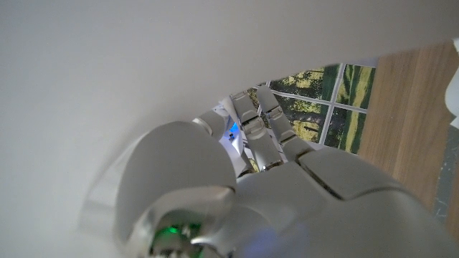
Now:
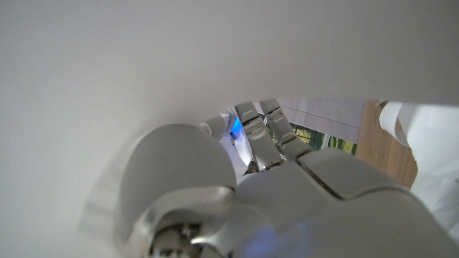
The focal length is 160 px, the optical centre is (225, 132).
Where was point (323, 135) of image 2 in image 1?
[337, 65]
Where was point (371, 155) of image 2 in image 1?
[393, 72]
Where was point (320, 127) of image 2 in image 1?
[335, 57]
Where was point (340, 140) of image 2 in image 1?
[357, 68]
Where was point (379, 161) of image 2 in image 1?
[403, 75]
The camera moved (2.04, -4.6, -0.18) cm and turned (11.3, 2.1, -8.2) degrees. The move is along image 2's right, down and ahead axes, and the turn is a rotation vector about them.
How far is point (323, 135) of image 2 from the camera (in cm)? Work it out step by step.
Match in image 1: (337, 65)
Lens distortion: small, but non-square pixels can throw off triangulation
Depth ≈ 51.7 cm
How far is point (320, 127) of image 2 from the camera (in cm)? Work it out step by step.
Match in image 1: (335, 57)
Lens distortion: small, but non-square pixels can throw off triangulation
Depth ≈ 52.4 cm
